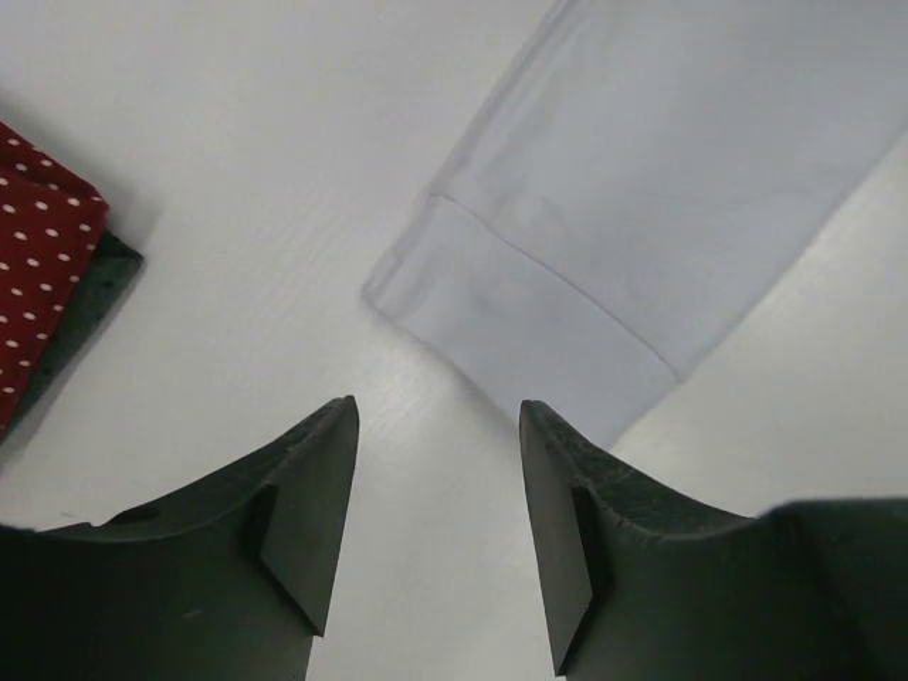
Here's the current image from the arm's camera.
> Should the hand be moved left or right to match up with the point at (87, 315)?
left
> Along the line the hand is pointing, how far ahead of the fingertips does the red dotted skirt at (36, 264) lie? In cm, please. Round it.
10
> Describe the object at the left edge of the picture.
It is a folded red fabric with white polka dots, with a dark green piece beneath it.
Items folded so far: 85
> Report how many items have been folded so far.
85 items
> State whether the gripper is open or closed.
The gripper is open.
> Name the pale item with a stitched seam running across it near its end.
A piece of white cloth
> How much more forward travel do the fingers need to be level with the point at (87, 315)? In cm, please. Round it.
11
